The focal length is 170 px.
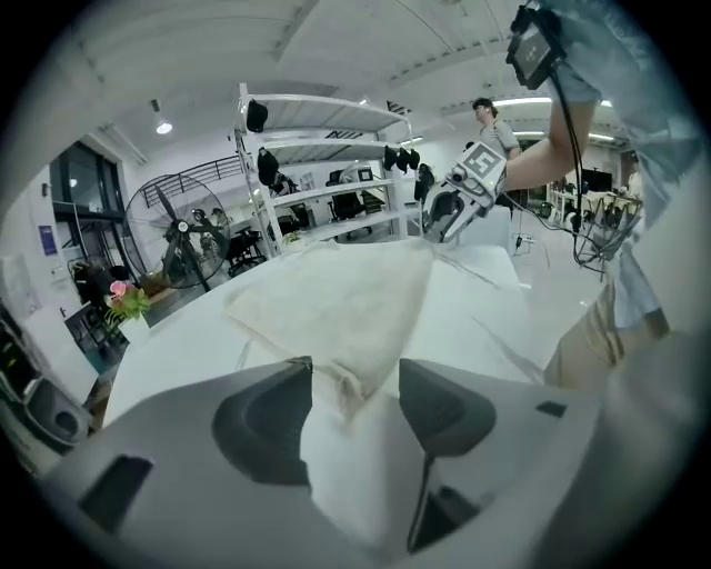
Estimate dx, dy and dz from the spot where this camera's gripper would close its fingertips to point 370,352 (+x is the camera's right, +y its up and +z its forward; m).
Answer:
(0.007, -0.016, 0.042)

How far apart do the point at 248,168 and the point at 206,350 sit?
6.007ft

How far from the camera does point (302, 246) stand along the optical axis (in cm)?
59.8

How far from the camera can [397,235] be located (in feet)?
8.982

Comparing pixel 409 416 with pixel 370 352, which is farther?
pixel 370 352

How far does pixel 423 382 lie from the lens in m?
0.072

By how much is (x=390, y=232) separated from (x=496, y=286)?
2.778 m

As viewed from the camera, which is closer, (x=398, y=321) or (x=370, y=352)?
(x=370, y=352)

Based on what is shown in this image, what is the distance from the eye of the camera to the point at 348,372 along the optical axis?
5.33 inches

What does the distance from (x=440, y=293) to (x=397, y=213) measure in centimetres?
206.5

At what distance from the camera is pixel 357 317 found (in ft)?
0.667

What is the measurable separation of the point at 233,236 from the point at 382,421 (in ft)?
9.108

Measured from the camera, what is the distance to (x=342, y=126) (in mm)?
1684

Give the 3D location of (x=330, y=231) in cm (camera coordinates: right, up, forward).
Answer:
(-22.7, 44.6, 149.4)

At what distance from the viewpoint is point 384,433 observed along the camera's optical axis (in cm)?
8.7

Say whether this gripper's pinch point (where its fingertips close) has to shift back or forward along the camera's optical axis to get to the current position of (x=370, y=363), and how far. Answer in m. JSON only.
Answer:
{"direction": "forward", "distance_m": 0.031}

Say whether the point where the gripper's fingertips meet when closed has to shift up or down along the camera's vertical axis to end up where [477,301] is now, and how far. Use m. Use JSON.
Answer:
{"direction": "up", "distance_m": 0.027}

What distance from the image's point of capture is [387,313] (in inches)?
7.75

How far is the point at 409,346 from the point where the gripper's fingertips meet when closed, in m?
0.060

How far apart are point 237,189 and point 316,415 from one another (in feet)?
24.469

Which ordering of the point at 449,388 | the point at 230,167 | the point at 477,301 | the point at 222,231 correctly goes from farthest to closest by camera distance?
1. the point at 230,167
2. the point at 222,231
3. the point at 477,301
4. the point at 449,388

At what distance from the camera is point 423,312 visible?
0.606 ft

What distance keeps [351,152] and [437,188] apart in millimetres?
1880

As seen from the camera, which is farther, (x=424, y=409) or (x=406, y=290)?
(x=406, y=290)

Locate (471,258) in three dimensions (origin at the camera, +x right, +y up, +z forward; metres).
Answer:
(0.212, 0.040, 0.270)

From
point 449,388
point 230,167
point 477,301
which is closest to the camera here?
point 449,388

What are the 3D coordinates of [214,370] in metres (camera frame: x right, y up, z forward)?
(-0.173, -0.112, 0.156)
